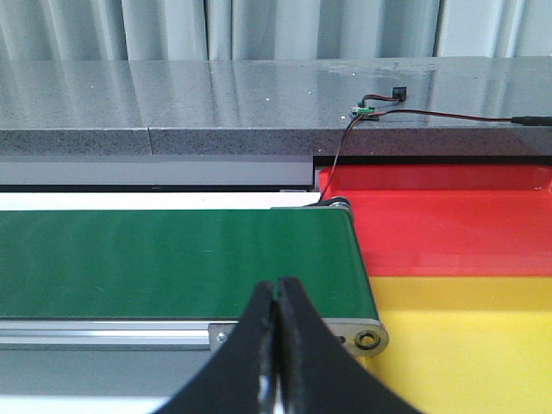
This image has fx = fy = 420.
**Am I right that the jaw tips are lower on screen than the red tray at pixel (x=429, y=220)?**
yes

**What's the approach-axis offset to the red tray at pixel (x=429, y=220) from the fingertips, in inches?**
14.8 in

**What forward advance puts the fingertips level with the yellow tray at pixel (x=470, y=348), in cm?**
17.4 cm

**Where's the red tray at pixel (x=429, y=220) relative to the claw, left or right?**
right

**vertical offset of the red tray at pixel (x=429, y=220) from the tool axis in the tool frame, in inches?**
down by 5.4 in

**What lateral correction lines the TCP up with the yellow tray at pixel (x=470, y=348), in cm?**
right by 14.9 cm

